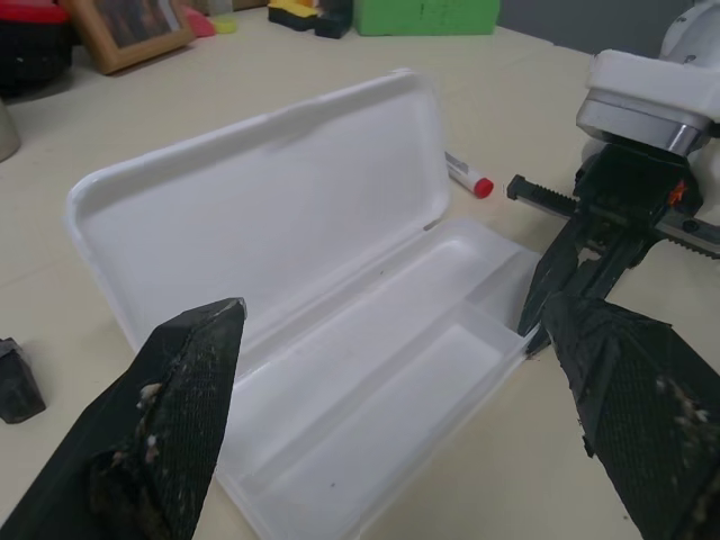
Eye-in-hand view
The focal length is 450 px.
(1) Suppose a gust pushed the small dark block near (20, 399) leftward in the camera's view. Would that bring it nearer to the lid side to side?
Solution: no
(2) From which side of the photo should a sideways-moving cover start so that the small dark block near (20, 399) stays visible longer than the lid, right or left?
Solution: right
(3) If the photo is revealed on screen with a downward wipe, which of the small dark block near (20, 399) or the lid shows up first?
Solution: the lid
